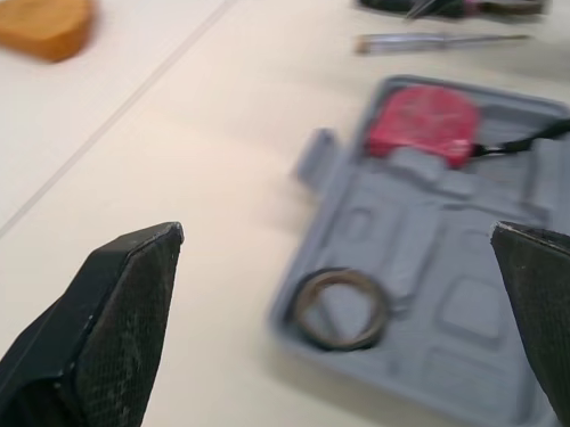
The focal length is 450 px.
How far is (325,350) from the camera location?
0.200m

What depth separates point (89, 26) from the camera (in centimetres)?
41.7

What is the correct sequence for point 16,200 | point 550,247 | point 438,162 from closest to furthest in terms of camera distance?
1. point 550,247
2. point 438,162
3. point 16,200

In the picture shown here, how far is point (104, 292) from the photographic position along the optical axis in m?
0.067

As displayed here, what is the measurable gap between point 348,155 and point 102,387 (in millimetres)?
215

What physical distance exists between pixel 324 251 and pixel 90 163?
18.9 cm

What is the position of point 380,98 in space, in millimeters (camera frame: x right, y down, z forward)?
(64, -76, 292)

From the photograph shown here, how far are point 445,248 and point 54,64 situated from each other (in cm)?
36.9

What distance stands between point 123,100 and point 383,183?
225 millimetres

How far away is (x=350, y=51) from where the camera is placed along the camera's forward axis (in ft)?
1.192

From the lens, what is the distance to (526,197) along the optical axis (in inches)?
9.34

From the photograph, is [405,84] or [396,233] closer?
[396,233]

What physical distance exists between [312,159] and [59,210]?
0.176 metres

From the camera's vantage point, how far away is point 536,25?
34.4 centimetres

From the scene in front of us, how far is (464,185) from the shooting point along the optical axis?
0.804 feet

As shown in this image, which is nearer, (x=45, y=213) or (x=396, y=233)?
(x=396, y=233)

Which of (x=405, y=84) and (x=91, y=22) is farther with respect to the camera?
(x=91, y=22)

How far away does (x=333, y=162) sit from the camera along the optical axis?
254 mm

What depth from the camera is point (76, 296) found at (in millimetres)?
67

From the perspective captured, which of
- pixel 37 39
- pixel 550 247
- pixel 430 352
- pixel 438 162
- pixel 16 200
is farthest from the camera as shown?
pixel 37 39

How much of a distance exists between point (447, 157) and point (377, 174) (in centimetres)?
4.1

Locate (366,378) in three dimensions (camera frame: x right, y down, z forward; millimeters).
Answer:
(34, 69, 187)

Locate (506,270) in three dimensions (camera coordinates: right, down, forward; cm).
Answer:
(4.8, 1.2, 9.5)
